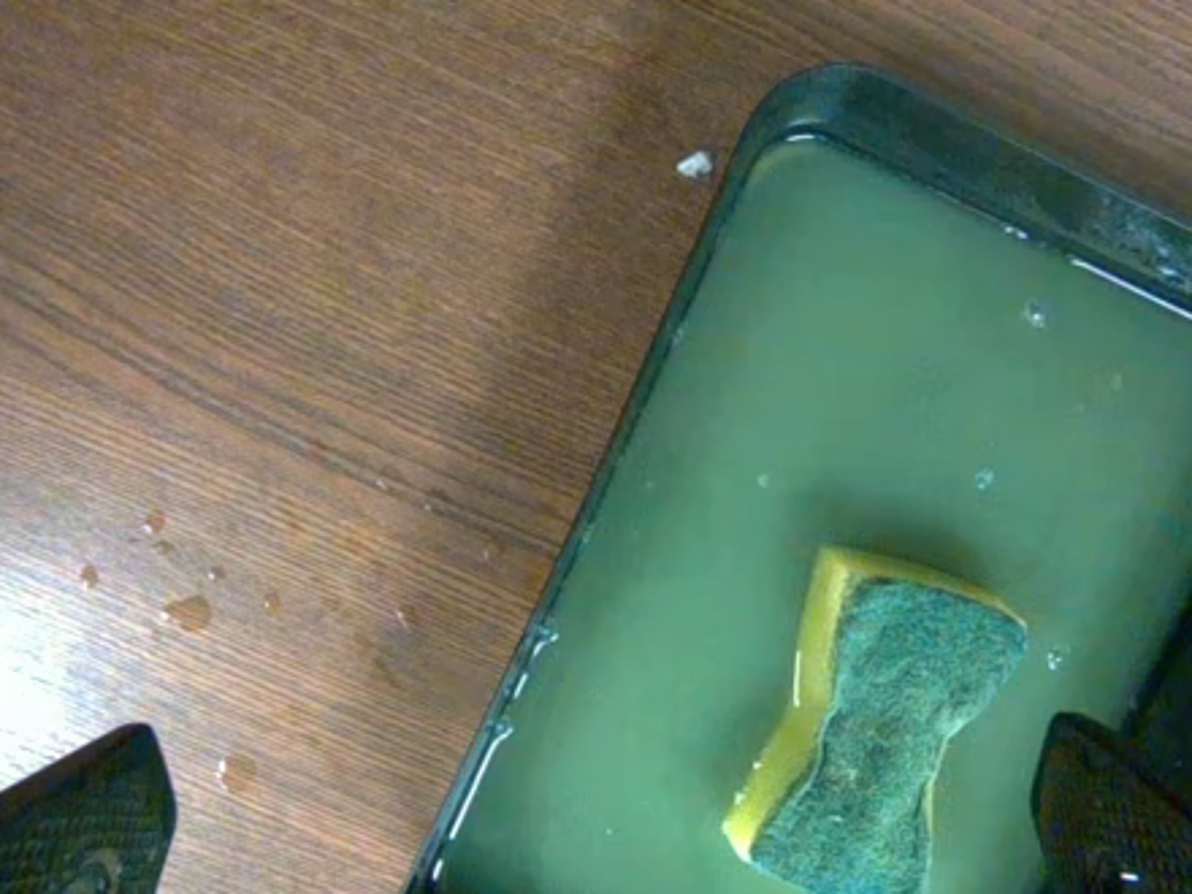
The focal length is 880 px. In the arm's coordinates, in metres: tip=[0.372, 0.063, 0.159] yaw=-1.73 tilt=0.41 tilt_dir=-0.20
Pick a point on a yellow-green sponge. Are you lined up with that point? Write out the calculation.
Yellow-green sponge: pixel (911, 640)
Where the gripper would land: (596, 545)
Offset right in the picture: about 0.086 m
Offset up in the picture: about -0.023 m
Picture right, in the arm's axes = (cos(yaw), sin(yaw)) = (cos(-1.73), sin(-1.73)) = (-0.159, -0.987)
Picture up, in the arm's axes = (-sin(yaw), cos(yaw)) = (0.987, -0.159)
Move = offset right * picture right + offset up * picture up = 0.086 * (-0.159, -0.987) + (-0.023) * (0.987, -0.159) = (-0.036, -0.081) m
Goal = tip + move = (0.372, 0.063) + (-0.036, -0.081) = (0.336, -0.018) m
Length of the move = sqrt((-0.036)^2 + (-0.081)^2) = 0.089 m
Lined up (within 0.02 m)? 0.089 >= 0.02, so no
